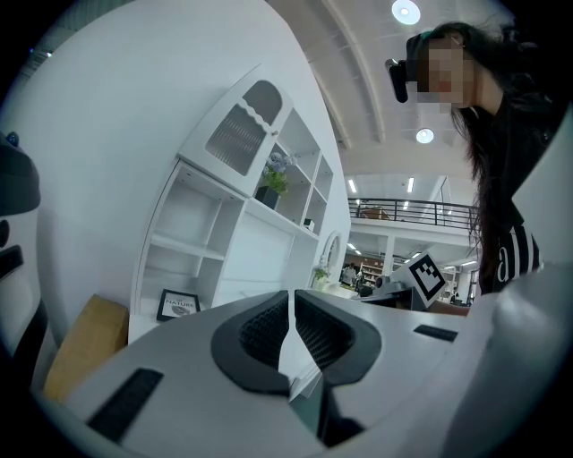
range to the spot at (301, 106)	111.1 centimetres
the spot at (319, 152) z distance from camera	95.5 centimetres
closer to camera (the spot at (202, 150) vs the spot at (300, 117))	the spot at (202, 150)
